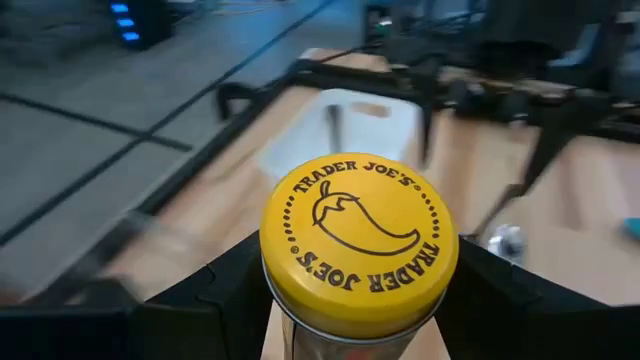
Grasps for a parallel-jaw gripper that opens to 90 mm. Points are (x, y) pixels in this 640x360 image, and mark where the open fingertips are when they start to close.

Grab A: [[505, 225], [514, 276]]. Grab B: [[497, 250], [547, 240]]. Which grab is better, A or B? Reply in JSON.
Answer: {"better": "A", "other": "finger_hits_object"}

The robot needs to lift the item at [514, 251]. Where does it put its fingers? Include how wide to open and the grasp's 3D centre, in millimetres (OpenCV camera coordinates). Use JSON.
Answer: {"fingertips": [[481, 234], [535, 264]], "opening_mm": 59, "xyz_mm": [202, 71, 350]}

